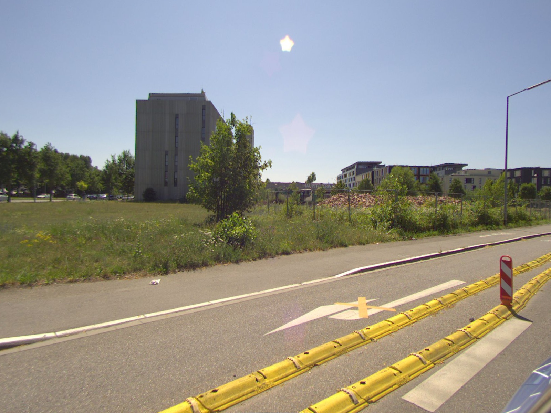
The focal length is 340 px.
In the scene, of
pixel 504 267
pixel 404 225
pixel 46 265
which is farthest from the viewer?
pixel 404 225

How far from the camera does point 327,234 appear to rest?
11.2m

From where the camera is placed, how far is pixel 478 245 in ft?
40.6

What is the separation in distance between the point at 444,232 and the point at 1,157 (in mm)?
59711

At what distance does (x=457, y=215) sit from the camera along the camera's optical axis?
19.0 metres

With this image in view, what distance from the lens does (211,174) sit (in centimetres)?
1683

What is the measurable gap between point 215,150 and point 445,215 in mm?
12056

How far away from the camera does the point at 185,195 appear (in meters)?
15.9

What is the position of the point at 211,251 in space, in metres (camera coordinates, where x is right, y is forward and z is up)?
(-1.52, 8.12, -1.03)

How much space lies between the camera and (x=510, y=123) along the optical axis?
2227 centimetres

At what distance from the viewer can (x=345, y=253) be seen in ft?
31.6

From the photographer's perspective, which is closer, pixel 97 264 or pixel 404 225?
pixel 97 264

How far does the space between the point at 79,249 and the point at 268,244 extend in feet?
15.0

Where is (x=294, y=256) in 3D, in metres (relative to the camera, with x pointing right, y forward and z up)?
(0.50, 8.90, -1.26)

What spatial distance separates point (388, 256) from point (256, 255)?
358cm

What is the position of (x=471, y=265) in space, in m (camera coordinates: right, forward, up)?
(4.85, 8.56, -1.41)

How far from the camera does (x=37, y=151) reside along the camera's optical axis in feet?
175

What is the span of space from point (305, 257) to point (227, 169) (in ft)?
31.5

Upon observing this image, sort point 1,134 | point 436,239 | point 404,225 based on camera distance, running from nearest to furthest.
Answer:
point 436,239 → point 404,225 → point 1,134

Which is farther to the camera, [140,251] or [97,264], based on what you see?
[140,251]

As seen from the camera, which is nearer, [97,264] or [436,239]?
[97,264]

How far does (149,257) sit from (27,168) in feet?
199

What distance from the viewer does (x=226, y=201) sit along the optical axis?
1641 cm
